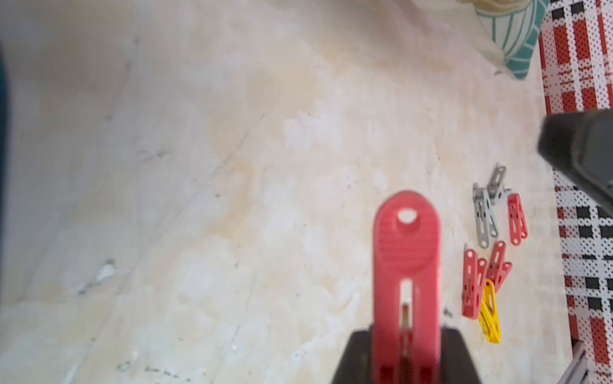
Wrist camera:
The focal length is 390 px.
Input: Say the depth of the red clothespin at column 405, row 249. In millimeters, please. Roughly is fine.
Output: 68 millimeters.
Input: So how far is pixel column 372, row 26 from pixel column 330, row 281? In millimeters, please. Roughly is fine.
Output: 175 millimeters.
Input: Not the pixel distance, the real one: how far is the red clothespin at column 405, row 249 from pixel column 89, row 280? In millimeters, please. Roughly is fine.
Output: 146 millimeters.
